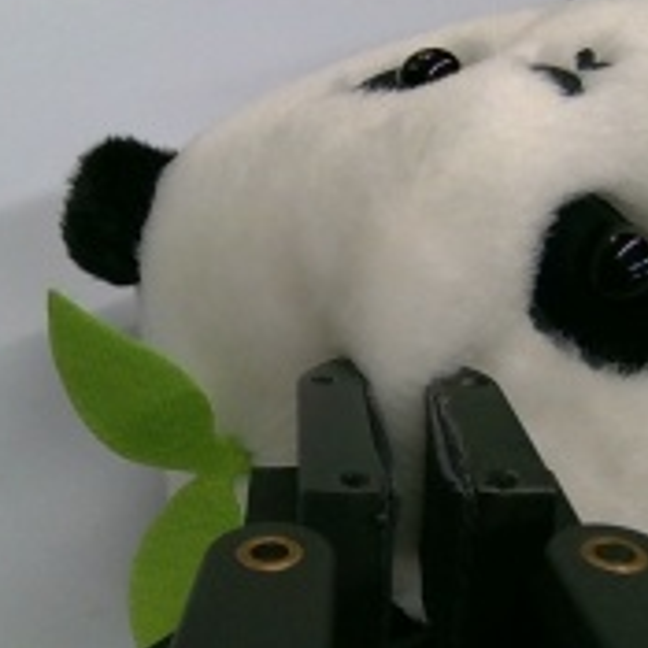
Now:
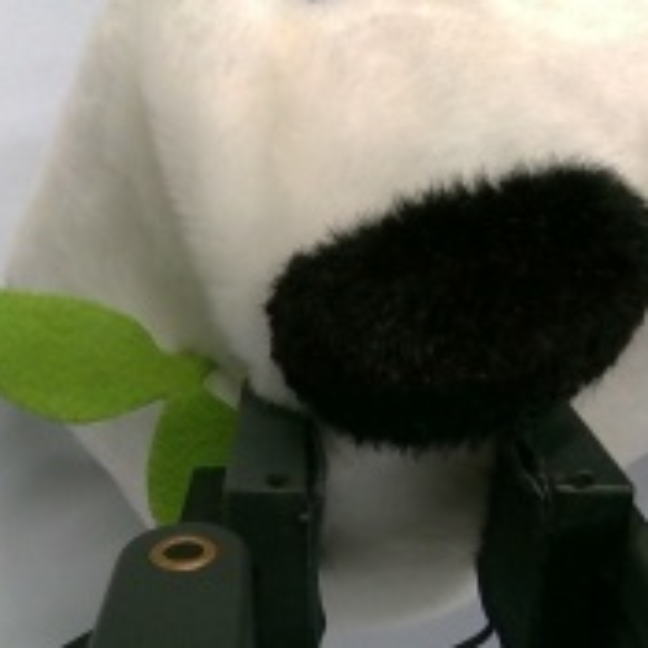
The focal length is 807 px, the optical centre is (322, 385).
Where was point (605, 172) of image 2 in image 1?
moved
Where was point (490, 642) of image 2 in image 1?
hidden
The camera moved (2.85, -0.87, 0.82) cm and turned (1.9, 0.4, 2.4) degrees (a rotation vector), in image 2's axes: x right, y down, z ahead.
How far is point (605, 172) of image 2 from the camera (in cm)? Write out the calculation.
Match in image 1: it moved, so can't triangulate
Depth ≈ 9.6 cm
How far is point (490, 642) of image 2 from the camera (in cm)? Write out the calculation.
Match in image 1: hidden, so can't triangulate
Depth ≈ 18.6 cm
